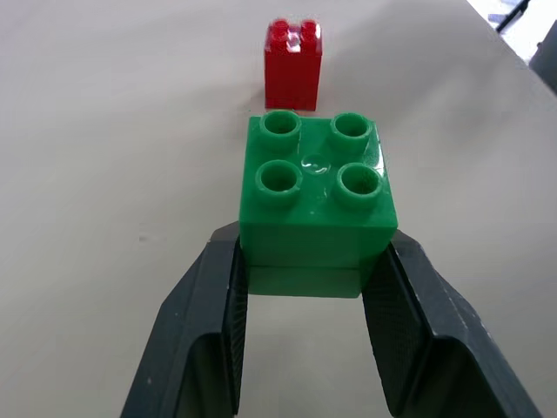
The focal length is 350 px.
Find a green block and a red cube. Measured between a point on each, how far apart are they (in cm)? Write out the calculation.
Green block: at (318, 215), depth ~ 7.3 cm
Red cube: at (292, 45), depth ~ 20.1 cm
Gap in the image plane ~ 9.8 cm
Depth gap = 20.1 - 7.3 = 12.8 cm
Total distance = sqrt(gap in the image plane**2 + depth gap**2) = sqrt(9.8**2 + 12.8**2) = 16.1 cm
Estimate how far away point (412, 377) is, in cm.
6.4
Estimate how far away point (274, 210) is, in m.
0.073
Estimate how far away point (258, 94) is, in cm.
23.2
